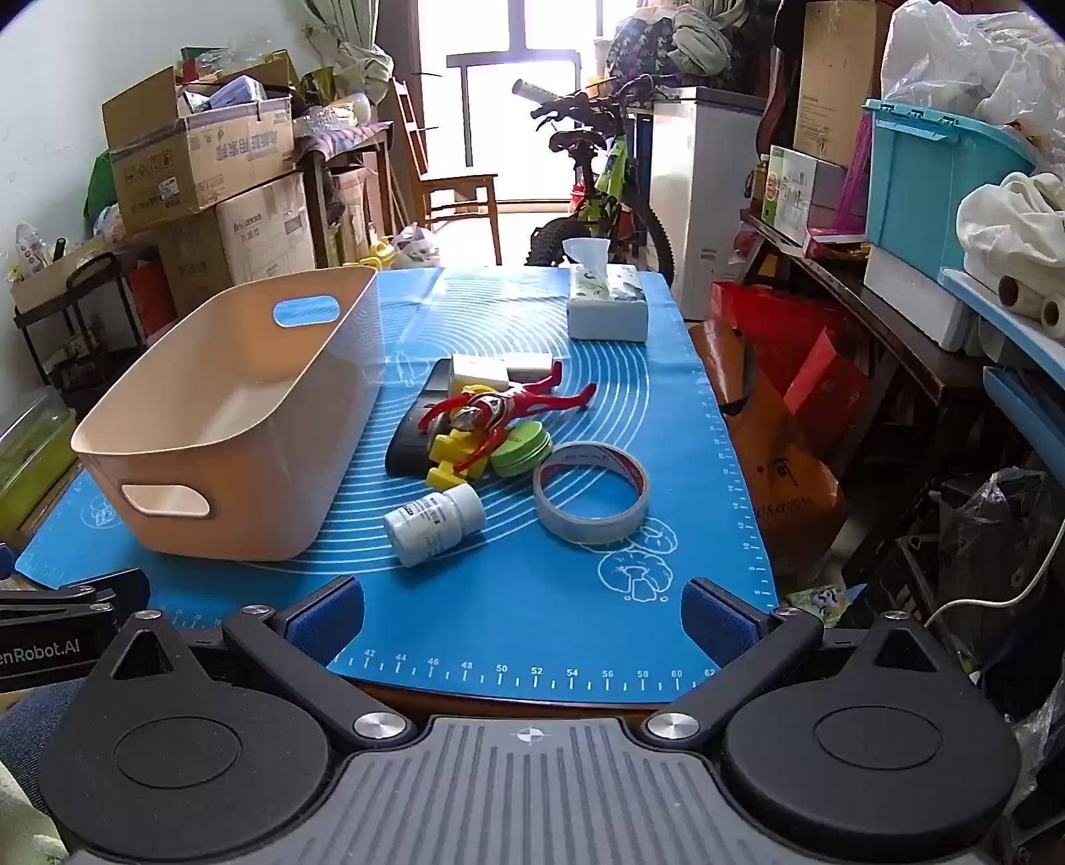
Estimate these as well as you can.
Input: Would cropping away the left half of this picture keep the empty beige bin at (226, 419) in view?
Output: No.
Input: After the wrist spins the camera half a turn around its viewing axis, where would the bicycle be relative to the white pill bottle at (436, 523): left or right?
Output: Left.
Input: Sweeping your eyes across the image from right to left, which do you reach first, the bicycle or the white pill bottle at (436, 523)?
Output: The bicycle.
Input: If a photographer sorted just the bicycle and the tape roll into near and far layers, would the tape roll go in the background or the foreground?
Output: The foreground.
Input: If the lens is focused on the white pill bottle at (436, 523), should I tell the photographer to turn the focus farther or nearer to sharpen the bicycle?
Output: Farther.
